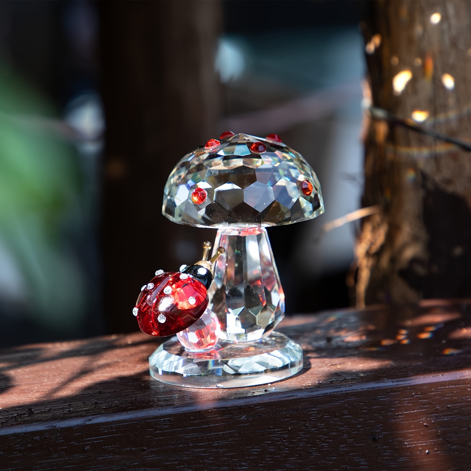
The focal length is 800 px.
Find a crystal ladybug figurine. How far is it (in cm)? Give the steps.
Position in the image: (175, 296)
Opposite edges: (141, 329), (223, 249)
Span in pixels = sqrt((223 - 141)^2 + (329 - 249)^2) = 115 px
Real span: about 2.9 cm
Distance = focal length * real span / span in pixels = 800 * 2.9 / 115 = 20.2 cm
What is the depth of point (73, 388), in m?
0.212
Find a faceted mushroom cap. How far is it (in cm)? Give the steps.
Position in the image: (242, 185)
Opposite edges: (164, 188), (319, 183)
Span in pixels = sqrt((319 - 164)^2 + (188 - 183)^2) = 155 px
Real span: about 3.9 cm
Distance = focal length * real span / span in pixels = 800 * 3.9 / 155 = 20.1 cm
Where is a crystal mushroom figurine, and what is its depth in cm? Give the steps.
Position in the image: (245, 261)
Opposite edges: (225, 386), (249, 135)
Span in pixels = sqrt((249 - 225)^2 + (386 - 135)^2) = 252 px
Real span: about 6.6 cm
Distance = focal length * real span / span in pixels = 800 * 6.6 / 252 = 21.0 cm
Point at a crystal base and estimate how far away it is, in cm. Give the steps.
Position in the image: (228, 363)
Opposite edges: (149, 368), (301, 359)
Span in pixels = sqrt((301 - 149)^2 + (368 - 359)^2) = 152 px
Real span: about 4.0 cm
Distance = focal length * real span / span in pixels = 800 * 4.0 / 152 = 21.1 cm
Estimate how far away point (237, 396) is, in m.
0.200
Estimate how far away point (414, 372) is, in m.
0.210
